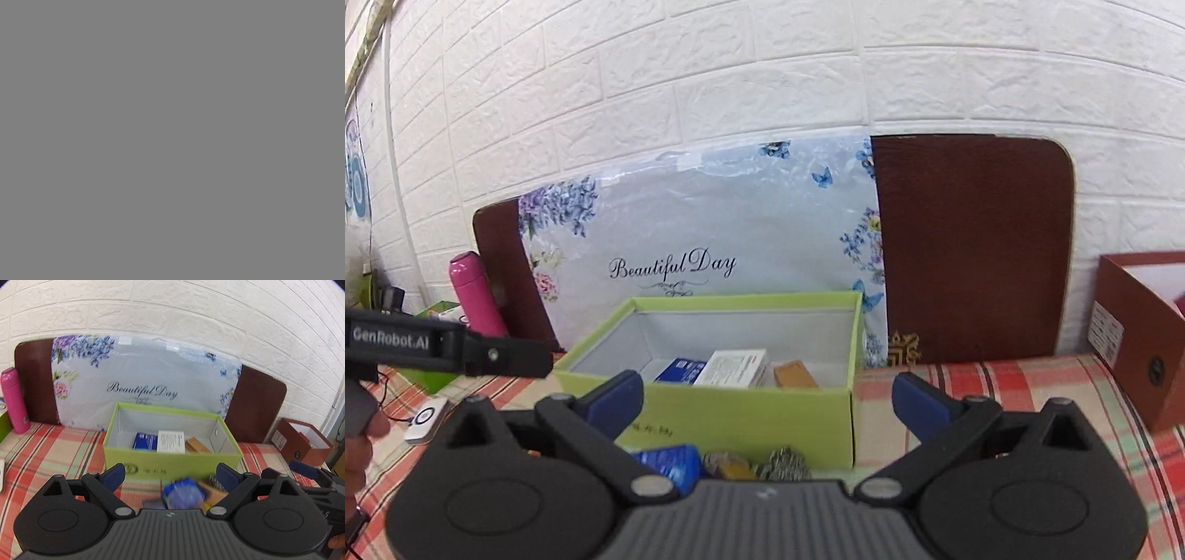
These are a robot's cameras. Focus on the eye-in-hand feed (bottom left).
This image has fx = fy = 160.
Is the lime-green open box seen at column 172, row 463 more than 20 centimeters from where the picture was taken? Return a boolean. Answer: true
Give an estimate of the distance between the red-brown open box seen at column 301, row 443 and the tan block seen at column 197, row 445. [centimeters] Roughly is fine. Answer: about 37 centimeters
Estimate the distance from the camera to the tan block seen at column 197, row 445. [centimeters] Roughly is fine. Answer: about 41 centimeters
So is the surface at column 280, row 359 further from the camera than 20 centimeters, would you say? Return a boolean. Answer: true
